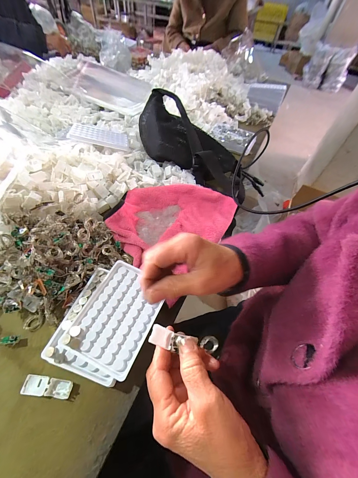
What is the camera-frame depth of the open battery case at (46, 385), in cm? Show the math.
Edges: (23, 384), (72, 390)
Real span parallel to the image plane ≈ 6.0 cm
Span in pixels = √((72 − 23)² + (390 − 384)²) = 49 px
Focal length ≈ 200 px
Distance = focal length × real span ÷ span in pixels = 200 × 6.0 ÷ 49 = 24.5 cm
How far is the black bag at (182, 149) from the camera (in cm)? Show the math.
Edges: (144, 106), (231, 197)
Real span parallel to the image plane ≈ 30.5 cm
Span in pixels = √((231 − 144)² + (197 − 106)²) = 126 px
Distance = focal length × real span ÷ span in pixels = 200 × 30.5 ÷ 126 = 48.4 cm
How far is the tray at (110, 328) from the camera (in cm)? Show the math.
Edges: (138, 269), (84, 361)
Real span parallel to the image plane ≈ 14.4 cm
Span in pixels = √((138 − 84)² + (361 − 269)²) = 107 px
Distance = focal length × real span ÷ span in pixels = 200 × 14.4 ÷ 107 = 26.9 cm
